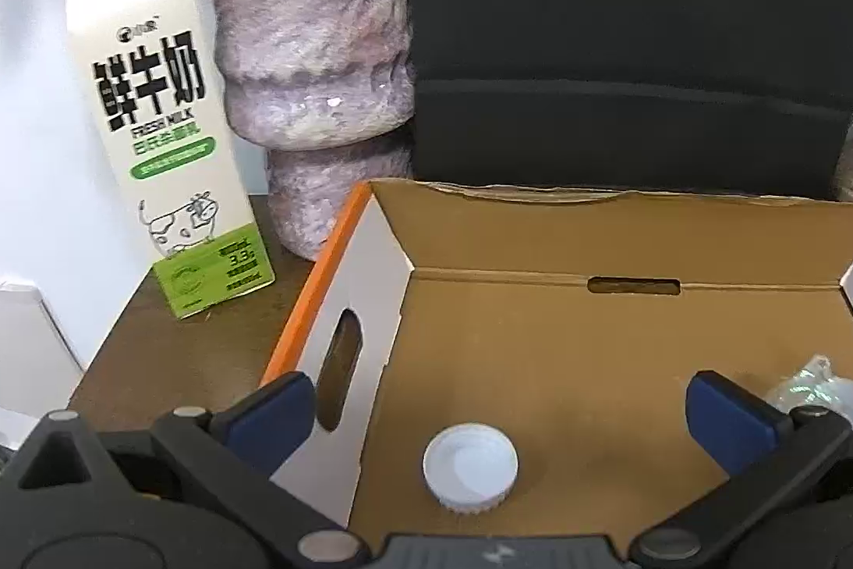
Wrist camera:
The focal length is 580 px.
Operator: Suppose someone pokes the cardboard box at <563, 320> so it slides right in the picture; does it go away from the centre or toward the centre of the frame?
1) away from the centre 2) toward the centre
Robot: 1
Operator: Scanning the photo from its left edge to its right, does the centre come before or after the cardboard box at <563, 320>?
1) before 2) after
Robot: 1
